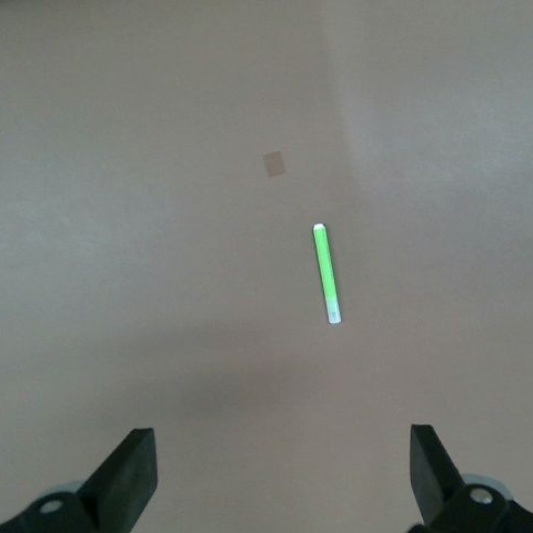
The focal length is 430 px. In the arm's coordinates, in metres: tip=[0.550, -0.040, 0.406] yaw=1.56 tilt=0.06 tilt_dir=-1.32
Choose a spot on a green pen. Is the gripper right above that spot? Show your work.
Green pen: at (320, 230)
Going straight down, the gripper lands at: (322, 285)
Gap right in the picture ≈ -0.002 m
Gap up in the picture ≈ 0.074 m
Picture right, in the arm's axes = (cos(yaw), sin(yaw)) = (cos(1.56), sin(1.56)) = (0.011, 1.000)
Picture up, in the arm's axes = (-sin(yaw), cos(yaw)) = (-1.000, 0.011)
Move = gap right × picture right + gap up × picture up = -0.002 × (0.011, 1.000) + 0.074 × (-1.000, 0.011) = (-0.074, -0.001) m
New position = tip + move = (0.550, -0.040) + (-0.074, -0.001) = (0.476, -0.041) m
Length of the move = √((-0.074)² + (-0.001)²) = 0.074 m
Lined up (within 0.02 m)? 0.074 ≥ 0.02, so no
